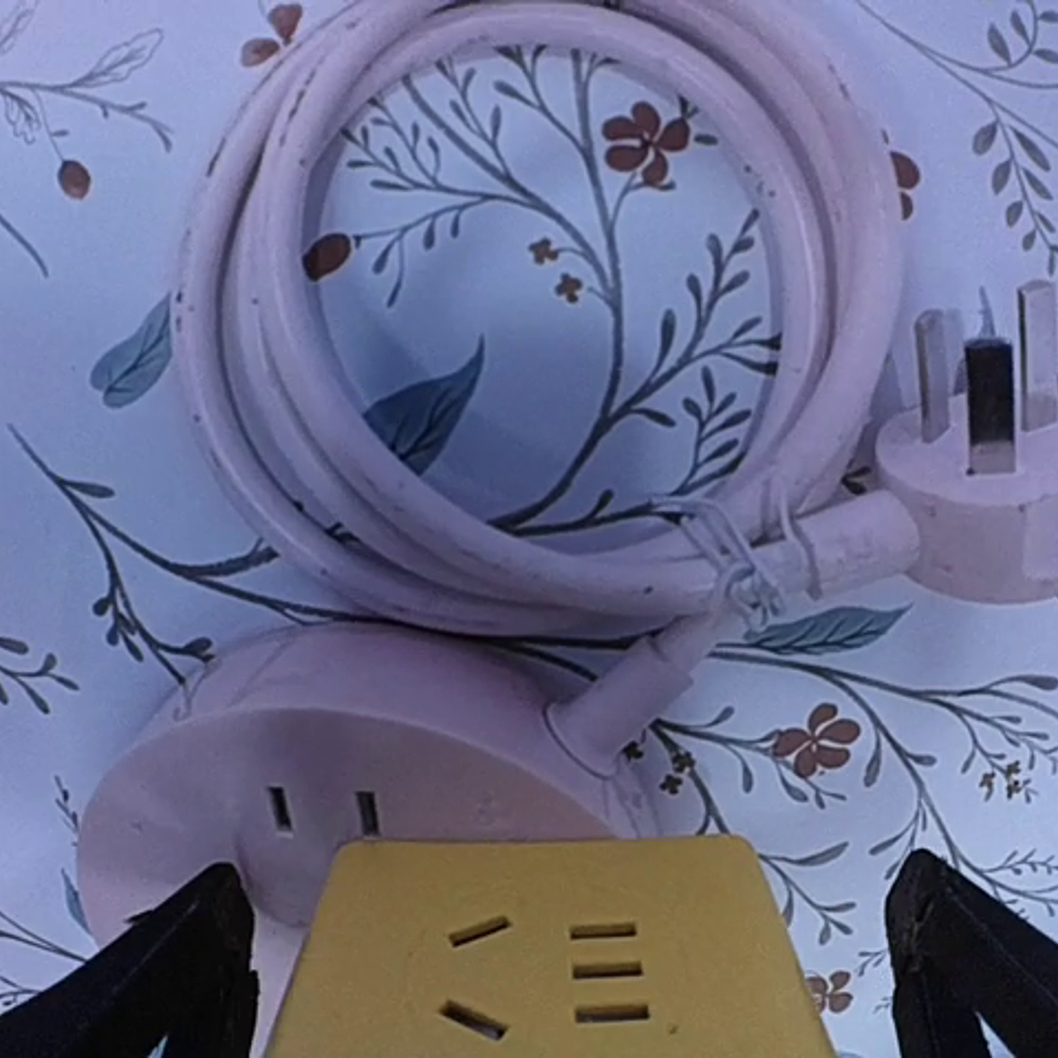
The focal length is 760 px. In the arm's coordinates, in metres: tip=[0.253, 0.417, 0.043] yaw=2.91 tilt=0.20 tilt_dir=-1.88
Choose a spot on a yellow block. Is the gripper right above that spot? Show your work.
Yellow block: pixel (589, 948)
Where the gripper would land: (565, 784)
Offset right in the image ≈ 0.002 m
Offset up in the image ≈ 0.010 m (as if seen from straight overhead; perspective puts the point's pixel below the landing spot)
Image right, in the arm's axes = (cos(yaw), sin(yaw)) = (cos(2.91), sin(2.91)) = (-0.973, 0.230)
Image up, in the arm's axes = (-sin(yaw), cos(yaw)) = (-0.230, -0.973)
Move = offset right × image right + offset up × image up = 0.002 × (-0.973, 0.230) + 0.010 × (-0.230, -0.973) = (-0.004, -0.009) m
New position = tip + move = (0.253, 0.417) + (-0.004, -0.009) = (0.249, 0.408) m
Length of the move = √((-0.004)² + (-0.009)²) = 0.010 m
Lined up (within 0.02 m)? 0.010 < 0.02, so yes
